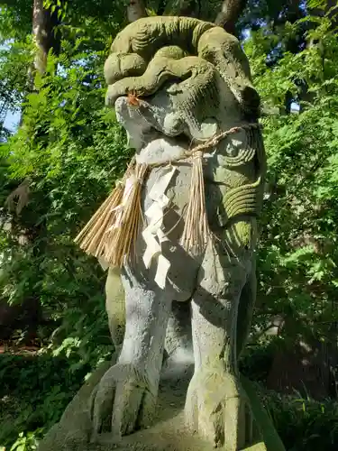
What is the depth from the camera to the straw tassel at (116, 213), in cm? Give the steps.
Edges: (148, 166), (86, 253)
Real size parallel to the image plane ≈ 28.4 cm
Size in the image = √((148 - 86)² + (253 - 166)²) = 107 px
Focal length ≈ 440 px
Distance from the camera = focal length · real size / size in the image = 440 · 28.4 / 107 = 116.8 cm
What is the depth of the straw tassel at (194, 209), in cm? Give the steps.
Edges: (202, 151), (188, 253)
Real size parallel to the image plane ≈ 24.9 cm
Size in the image = √((202 - 188)² + (253 - 151)²) = 103 px
Distance from the camera = focal length · real size / size in the image = 440 · 24.9 / 103 = 106.4 cm
